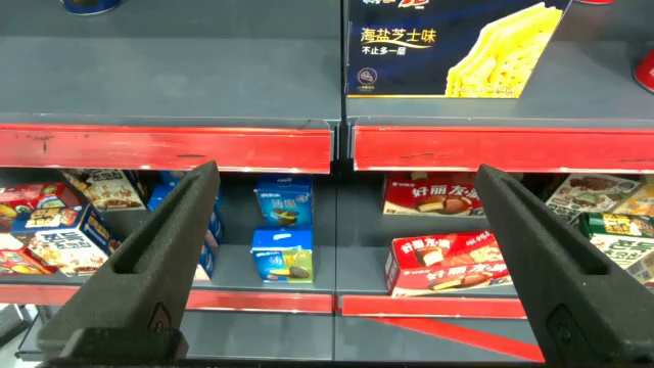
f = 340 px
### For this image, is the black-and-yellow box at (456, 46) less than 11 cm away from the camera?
nope

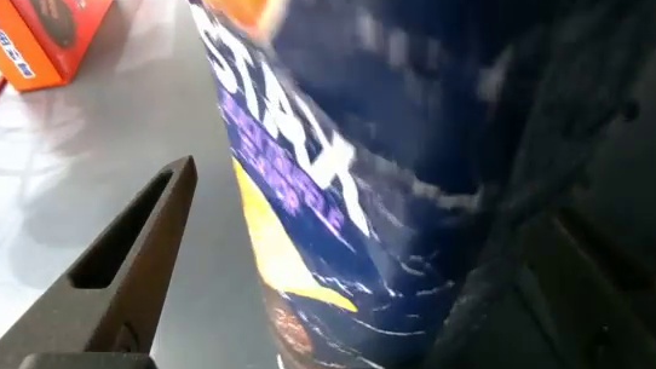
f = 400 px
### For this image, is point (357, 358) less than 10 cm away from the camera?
yep

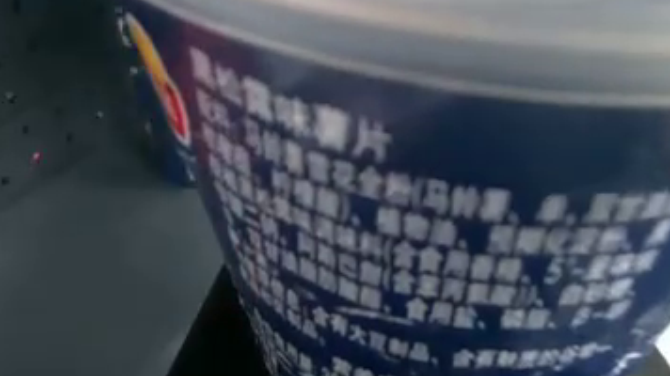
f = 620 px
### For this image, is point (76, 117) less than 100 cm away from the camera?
yep

